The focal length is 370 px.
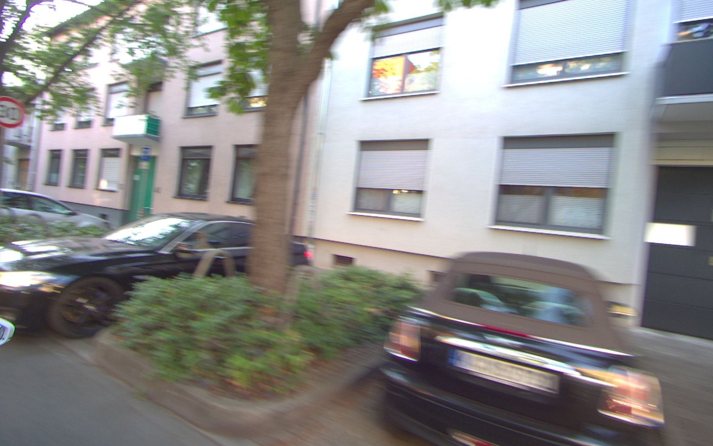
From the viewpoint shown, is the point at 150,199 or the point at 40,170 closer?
the point at 150,199

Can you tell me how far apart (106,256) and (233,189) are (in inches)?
350

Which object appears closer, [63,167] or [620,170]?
[620,170]

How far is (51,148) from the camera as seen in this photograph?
828 inches

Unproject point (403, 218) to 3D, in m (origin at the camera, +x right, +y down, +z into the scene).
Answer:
(1.12, -0.35, 9.06)

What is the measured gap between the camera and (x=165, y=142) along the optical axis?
48.6 ft

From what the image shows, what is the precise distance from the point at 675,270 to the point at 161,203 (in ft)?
52.7

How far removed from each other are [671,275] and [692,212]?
1.18 meters

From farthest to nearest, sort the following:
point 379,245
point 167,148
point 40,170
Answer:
point 40,170 > point 167,148 > point 379,245

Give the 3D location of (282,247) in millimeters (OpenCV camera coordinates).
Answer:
(-718, 134, 3499)

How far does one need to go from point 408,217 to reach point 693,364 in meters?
5.73

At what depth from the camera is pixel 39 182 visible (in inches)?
854

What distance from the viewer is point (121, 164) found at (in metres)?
16.7

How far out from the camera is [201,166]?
13944mm

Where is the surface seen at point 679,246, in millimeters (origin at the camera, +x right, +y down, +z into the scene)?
(6039, 243, 6898)

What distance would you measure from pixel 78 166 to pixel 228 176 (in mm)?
13071

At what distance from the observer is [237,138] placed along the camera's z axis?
12.6 metres

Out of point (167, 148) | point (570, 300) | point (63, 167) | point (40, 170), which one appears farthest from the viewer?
point (40, 170)

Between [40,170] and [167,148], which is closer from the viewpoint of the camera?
[167,148]

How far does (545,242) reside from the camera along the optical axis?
293 inches

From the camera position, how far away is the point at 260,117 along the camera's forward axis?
3.37 meters

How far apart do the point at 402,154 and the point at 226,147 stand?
6.76m

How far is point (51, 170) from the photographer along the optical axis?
2144cm
